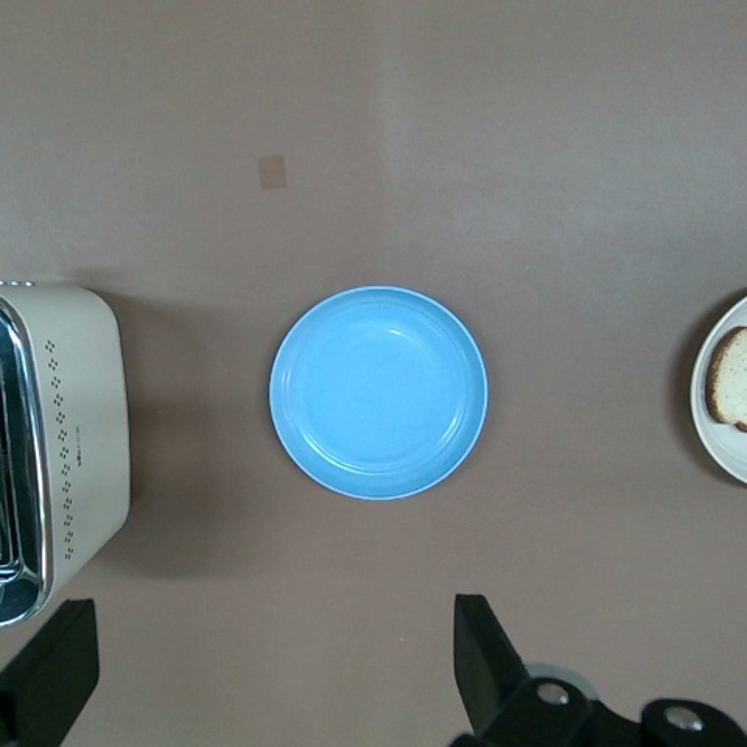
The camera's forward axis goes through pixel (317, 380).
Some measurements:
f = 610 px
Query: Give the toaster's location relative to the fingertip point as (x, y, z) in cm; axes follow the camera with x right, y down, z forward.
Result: -19.6, -7.3, 23.8
